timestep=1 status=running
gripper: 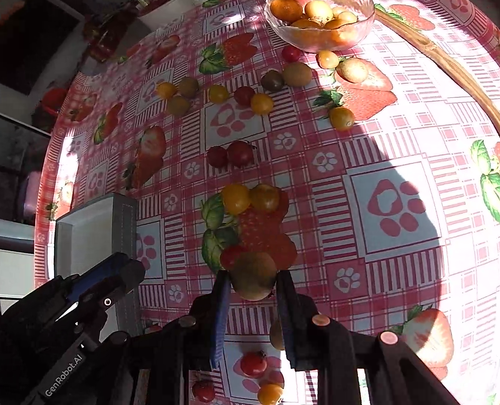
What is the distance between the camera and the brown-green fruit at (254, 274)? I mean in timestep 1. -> 11.2 centimetres
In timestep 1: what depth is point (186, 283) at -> 20.1 centimetres
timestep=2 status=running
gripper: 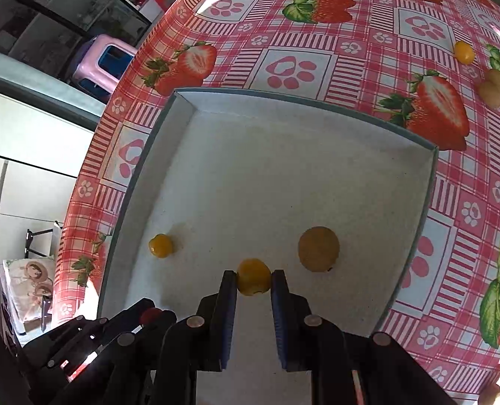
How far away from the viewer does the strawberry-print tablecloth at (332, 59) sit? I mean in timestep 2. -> 17.0 centimetres
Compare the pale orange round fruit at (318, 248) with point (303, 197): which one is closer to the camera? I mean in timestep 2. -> the pale orange round fruit at (318, 248)
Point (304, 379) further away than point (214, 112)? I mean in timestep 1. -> nope
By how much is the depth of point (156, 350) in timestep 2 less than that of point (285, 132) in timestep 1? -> 13.2 centimetres
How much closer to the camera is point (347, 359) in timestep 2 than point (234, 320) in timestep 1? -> 12.2 centimetres
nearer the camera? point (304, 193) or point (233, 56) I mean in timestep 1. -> point (304, 193)
